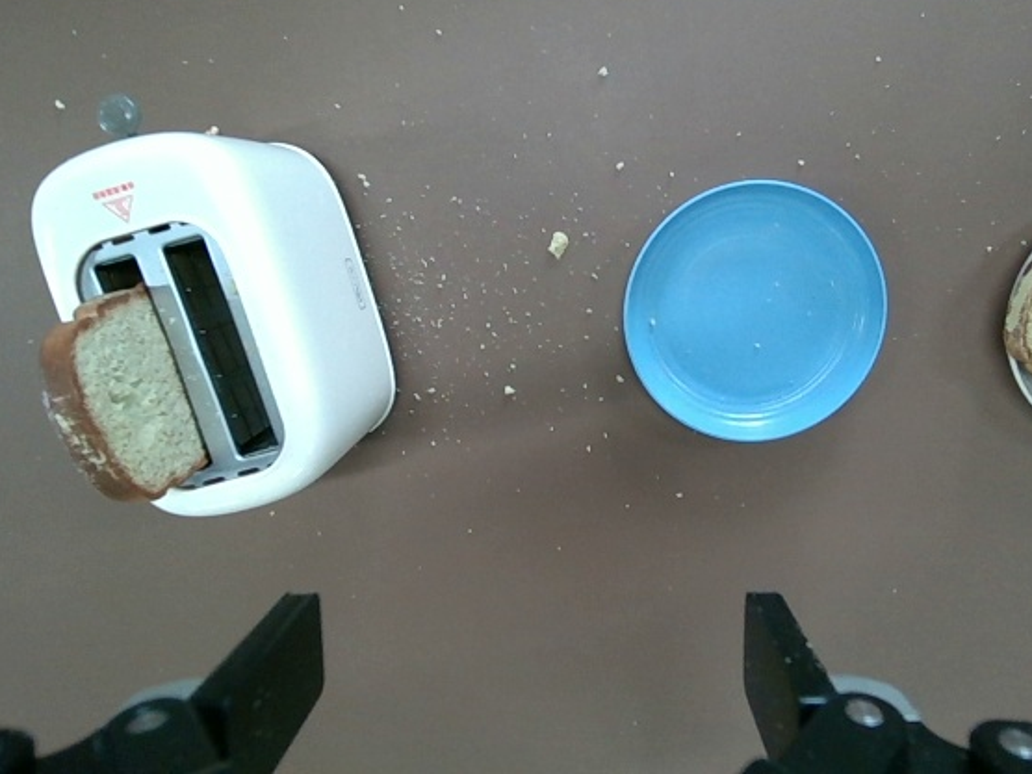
<question>Imagine someone sliding the toaster over to the blue plate at pixel (754, 296). Right or left, in the image?
[A] left
[B] right</question>
<answer>[B] right</answer>
<question>Is a finger opening of 100 mm too small for the blue plate at pixel (754, 296)?
[A] No
[B] Yes</question>
<answer>[B] Yes</answer>
